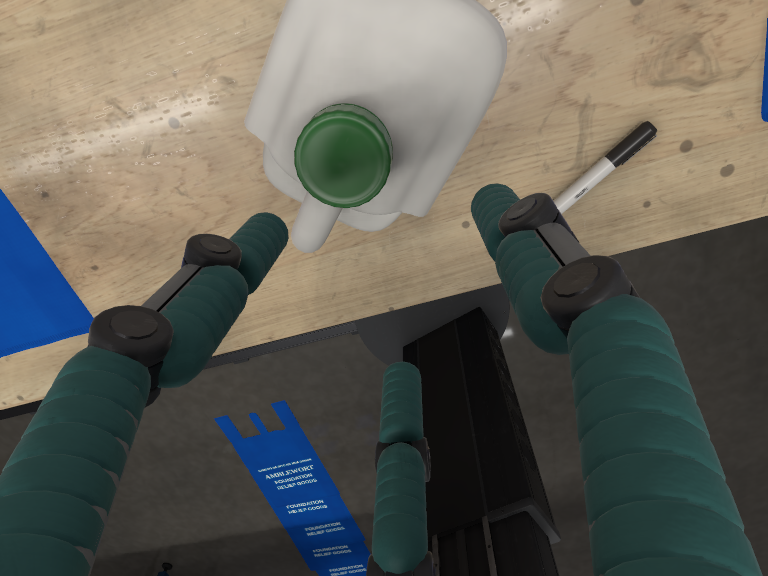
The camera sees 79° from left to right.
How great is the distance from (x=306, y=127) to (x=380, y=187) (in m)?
0.044

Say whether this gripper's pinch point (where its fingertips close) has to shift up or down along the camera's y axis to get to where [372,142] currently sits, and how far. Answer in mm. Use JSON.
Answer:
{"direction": "up", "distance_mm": 69}

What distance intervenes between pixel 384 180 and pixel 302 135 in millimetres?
43

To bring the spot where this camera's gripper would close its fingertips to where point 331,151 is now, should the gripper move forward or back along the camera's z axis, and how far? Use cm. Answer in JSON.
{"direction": "forward", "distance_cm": 5.5}

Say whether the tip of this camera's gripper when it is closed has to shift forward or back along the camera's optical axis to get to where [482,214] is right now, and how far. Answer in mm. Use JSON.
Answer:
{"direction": "back", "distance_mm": 24}

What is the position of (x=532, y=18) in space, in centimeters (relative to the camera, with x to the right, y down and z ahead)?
(13.9, -25.1, 43.8)

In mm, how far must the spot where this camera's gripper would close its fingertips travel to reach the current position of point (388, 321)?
1169

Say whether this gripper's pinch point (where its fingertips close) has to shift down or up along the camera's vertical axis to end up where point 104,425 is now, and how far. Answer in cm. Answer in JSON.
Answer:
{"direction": "down", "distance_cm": 2.1}

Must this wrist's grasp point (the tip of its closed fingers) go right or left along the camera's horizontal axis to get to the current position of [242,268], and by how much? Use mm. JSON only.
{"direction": "left", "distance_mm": 42}

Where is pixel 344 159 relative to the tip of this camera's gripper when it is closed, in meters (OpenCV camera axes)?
(-0.019, -0.062, 0.056)

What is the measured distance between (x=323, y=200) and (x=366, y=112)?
1.84 inches

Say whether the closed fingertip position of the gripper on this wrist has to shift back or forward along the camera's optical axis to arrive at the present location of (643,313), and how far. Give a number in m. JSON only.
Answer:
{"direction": "back", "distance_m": 0.093}

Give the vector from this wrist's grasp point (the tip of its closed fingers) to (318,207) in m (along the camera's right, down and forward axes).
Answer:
(-0.039, -0.049, 0.110)

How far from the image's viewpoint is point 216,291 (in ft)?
0.380

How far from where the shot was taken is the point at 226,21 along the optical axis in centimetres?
45.0

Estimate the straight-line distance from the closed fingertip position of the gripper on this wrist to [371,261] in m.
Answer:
0.401

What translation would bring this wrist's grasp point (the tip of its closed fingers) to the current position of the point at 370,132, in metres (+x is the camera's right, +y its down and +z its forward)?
(-0.007, -0.073, 0.049)

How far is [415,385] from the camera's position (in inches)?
7.23

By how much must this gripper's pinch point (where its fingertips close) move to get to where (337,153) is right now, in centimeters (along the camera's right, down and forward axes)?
(-2.3, -6.5, 5.5)

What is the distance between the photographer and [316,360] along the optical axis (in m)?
1.724
